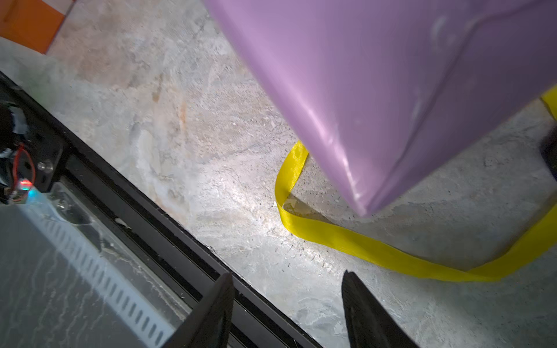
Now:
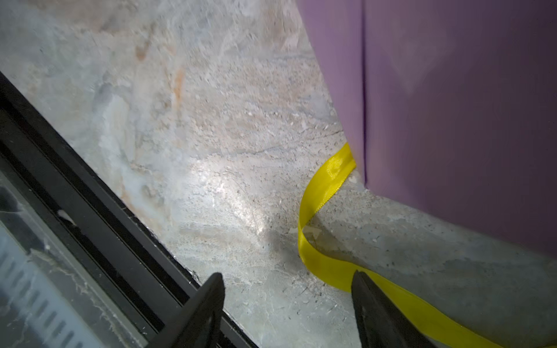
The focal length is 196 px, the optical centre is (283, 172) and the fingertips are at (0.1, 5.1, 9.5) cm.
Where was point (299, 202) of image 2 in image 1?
[275, 184]
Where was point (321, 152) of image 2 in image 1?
[288, 142]
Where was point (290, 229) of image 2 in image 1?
[274, 203]
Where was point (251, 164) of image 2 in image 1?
[239, 160]
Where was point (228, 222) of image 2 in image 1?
[230, 205]
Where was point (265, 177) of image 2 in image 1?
[251, 168]
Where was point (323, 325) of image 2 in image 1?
[308, 272]
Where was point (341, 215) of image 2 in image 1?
[309, 185]
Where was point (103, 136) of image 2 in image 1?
[138, 160]
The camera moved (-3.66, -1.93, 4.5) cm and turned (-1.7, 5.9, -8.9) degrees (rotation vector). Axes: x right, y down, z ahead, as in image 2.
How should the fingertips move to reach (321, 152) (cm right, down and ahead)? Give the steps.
Match in image 1: (288, 142)
Lens distortion: small
Without the rotation = (288, 142) rotated by (1.7, -5.9, 8.9) degrees = (273, 136)
Shift in x = 273 - 321 = -48 px
Pixels from centre = 273 - 283 = -10 px
Depth = (focal length * move right - pixels from centre * move ahead) / shift = (196 * (-3.66) - (-10) * 4.5) / (-48) = (-717.36 - (-45)) / (-48) = -672.36 / (-48) = 14.0 cm
Right of the camera = (x - centre x) * depth / focal length = (321 - 283) * 14.0 / 196 = 2.7 cm
Down from the camera = (y - centre y) * depth / focal length = (152 - 172) * 14.0 / 196 = -1.4 cm
Offset = (right, down, depth) - fingertips = (2.7, -1.4, 14.0) - (0.1, 5.1, 9.5) = (2.6, -6.5, 4.5) cm
Between the fingers? no
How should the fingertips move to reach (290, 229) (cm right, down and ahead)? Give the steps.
Match in image 1: (274, 203)
Lens distortion: small
Without the rotation = (274, 203) rotated by (1.7, -5.9, 8.9) degrees = (249, 194)
Shift in x = 249 - 290 = -41 px
Pixels from centre = 249 - 283 = -34 px
Depth = (focal length * move right - pixels from centre * move ahead) / shift = (196 * (-3.66) - (-34) * 4.5) / (-41) = (-717.36 - (-153)) / (-41) = -564.36 / (-41) = 13.8 cm
Right of the camera ~ 0.5 cm
Down from the camera ~ 3.8 cm
Offset = (right, down, depth) - fingertips = (0.5, 3.8, 13.8) - (0.1, 5.1, 9.5) = (0.4, -1.3, 4.3) cm
Between the fingers? no
